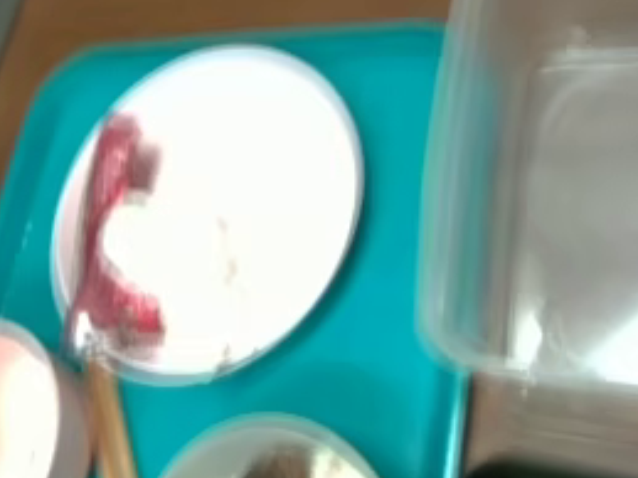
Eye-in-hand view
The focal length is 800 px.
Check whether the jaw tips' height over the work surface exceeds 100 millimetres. yes
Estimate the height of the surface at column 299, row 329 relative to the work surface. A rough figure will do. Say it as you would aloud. zero millimetres
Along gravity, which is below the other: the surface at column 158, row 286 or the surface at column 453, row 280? the surface at column 158, row 286
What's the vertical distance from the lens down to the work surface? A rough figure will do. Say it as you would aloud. three hundred sixty-five millimetres
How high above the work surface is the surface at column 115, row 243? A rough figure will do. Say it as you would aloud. twenty-nine millimetres
